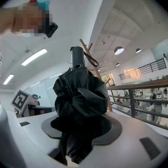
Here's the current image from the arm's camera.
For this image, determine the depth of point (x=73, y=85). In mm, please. That's 77 mm.
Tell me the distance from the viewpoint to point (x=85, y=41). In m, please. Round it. That's 1.14 m.
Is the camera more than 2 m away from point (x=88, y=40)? No
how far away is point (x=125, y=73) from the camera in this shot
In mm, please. That's 5088 mm.
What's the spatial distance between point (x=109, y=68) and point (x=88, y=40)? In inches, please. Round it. I get 202 in.
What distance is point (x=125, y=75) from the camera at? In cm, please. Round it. The depth is 515 cm.
